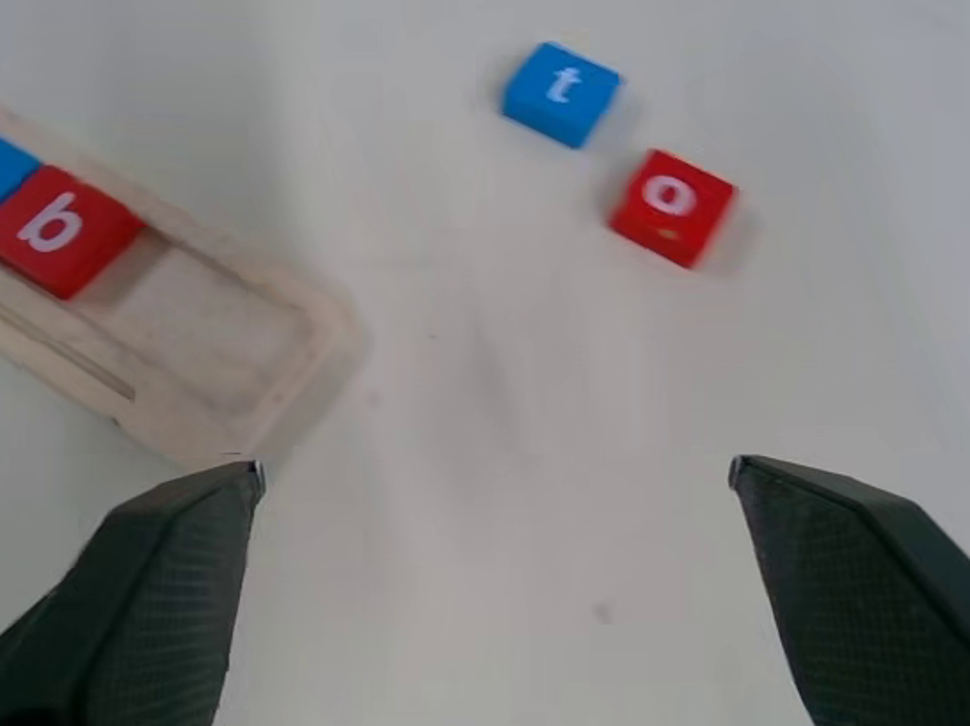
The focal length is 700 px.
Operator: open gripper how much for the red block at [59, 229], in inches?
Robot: 1.4 in
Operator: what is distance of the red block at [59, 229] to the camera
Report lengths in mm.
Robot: 207 mm
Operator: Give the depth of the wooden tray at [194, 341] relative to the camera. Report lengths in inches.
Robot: 8.0 in
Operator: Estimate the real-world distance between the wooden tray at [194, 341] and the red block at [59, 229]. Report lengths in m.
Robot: 0.054 m
